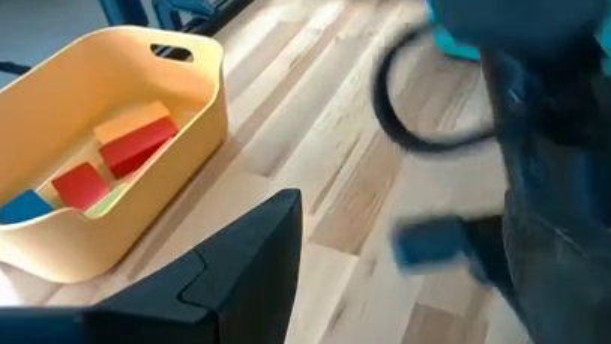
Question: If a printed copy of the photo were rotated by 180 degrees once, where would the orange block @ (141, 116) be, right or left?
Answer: Right

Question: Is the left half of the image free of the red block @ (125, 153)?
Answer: No

